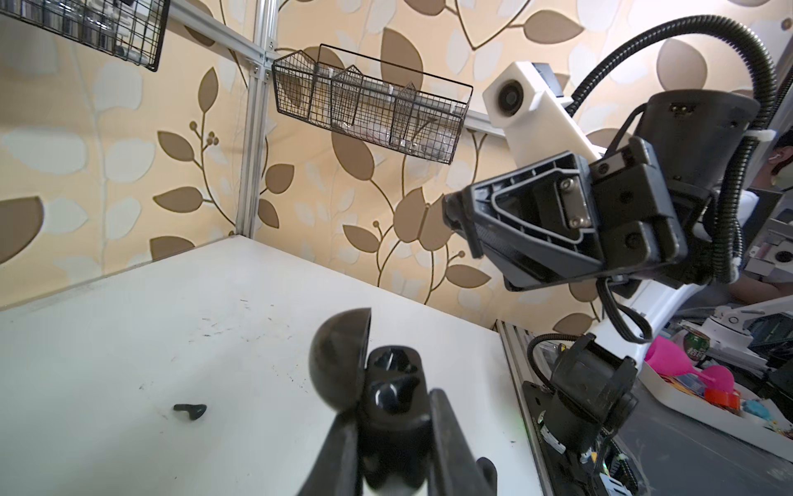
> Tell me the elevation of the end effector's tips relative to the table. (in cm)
23.0
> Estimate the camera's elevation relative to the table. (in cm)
30.6
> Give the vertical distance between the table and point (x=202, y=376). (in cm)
0.0
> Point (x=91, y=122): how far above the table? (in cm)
22.0
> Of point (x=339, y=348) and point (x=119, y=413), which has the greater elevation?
point (x=339, y=348)
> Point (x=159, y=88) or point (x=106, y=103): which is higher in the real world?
point (x=159, y=88)
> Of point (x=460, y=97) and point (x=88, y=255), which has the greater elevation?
point (x=460, y=97)
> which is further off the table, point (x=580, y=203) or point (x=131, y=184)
point (x=580, y=203)
